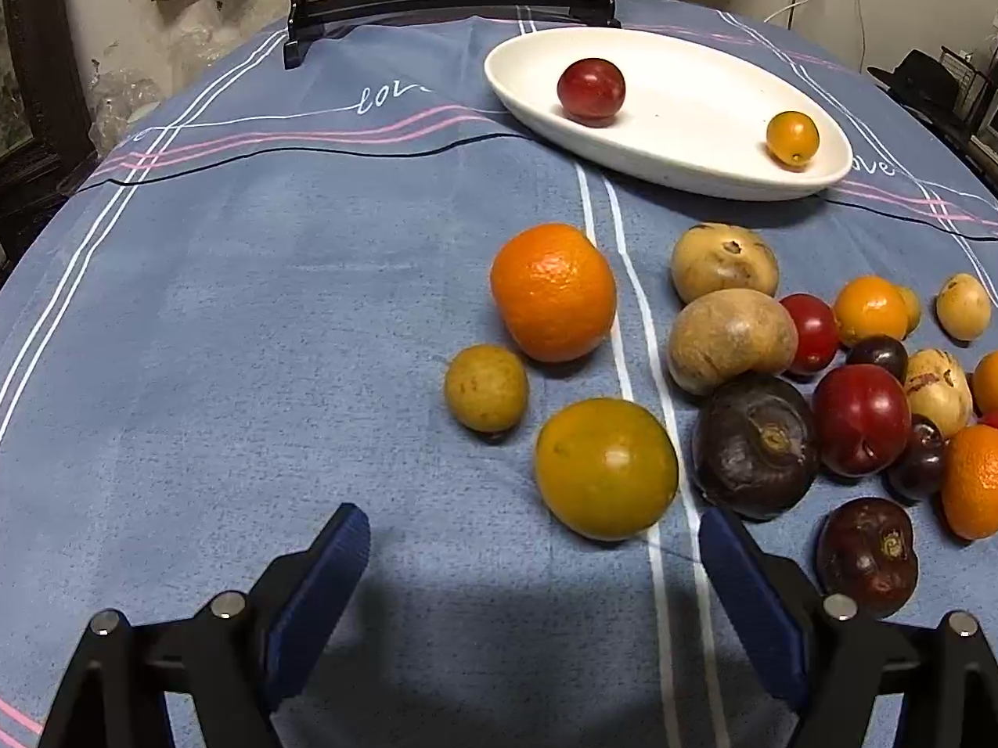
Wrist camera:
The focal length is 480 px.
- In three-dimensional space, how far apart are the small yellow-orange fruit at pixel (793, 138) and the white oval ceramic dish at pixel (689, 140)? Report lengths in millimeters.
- ~69 mm
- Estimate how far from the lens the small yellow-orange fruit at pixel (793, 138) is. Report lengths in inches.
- ~9.6 in
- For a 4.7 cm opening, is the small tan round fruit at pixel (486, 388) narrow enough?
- Yes
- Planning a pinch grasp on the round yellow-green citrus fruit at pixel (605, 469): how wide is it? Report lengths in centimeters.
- ~3.6 cm
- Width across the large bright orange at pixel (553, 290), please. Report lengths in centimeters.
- ~3.8 cm
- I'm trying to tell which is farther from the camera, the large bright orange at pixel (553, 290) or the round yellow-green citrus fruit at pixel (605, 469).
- The large bright orange
